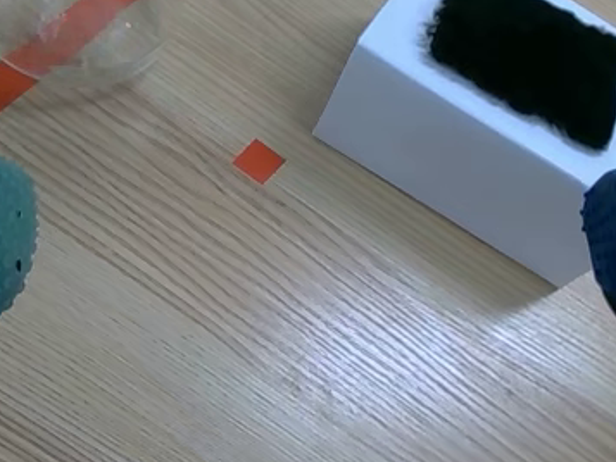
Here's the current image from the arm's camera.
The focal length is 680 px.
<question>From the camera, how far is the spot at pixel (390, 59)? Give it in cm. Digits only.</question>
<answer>28.3</answer>
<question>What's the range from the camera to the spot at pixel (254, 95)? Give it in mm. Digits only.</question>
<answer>353</answer>
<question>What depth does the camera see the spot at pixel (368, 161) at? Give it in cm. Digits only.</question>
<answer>34.3</answer>
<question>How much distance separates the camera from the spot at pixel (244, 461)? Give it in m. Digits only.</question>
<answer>0.279</answer>
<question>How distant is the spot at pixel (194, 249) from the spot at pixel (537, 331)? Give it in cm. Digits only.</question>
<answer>17.4</answer>
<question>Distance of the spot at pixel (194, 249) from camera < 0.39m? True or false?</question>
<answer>True</answer>
